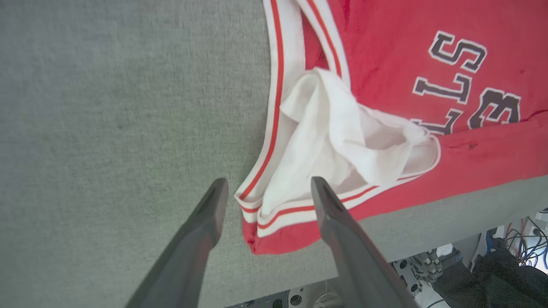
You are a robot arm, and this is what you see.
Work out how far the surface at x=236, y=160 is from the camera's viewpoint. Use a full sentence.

The z-distance from the camera to the surface at x=236, y=160 is 14.4 centimetres.

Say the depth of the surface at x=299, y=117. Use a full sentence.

In camera coordinates, the surface at x=299, y=117 has a depth of 12.9 centimetres.

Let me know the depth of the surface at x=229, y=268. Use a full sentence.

The z-distance from the camera to the surface at x=229, y=268 is 17.3 centimetres.

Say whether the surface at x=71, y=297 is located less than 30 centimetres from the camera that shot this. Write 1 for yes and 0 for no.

1

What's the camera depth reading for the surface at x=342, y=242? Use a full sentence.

Along the camera's viewing axis, the surface at x=342, y=242 is 7.1 centimetres out.

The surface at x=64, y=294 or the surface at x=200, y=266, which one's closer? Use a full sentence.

Comparing the surface at x=200, y=266 with the surface at x=64, y=294, the nearer to the camera is the surface at x=200, y=266.

